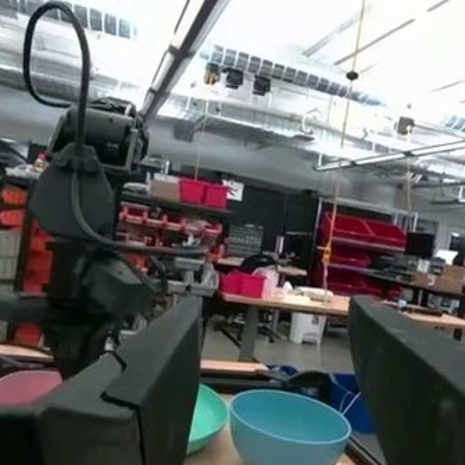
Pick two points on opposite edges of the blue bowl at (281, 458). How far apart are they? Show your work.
True size: about 14.3 cm
Edge pixels: (232, 437), (347, 437)
Size in pixels = 347 - 232 = 115 px
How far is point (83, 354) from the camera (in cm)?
41.4
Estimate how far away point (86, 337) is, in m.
0.409
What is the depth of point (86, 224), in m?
0.356
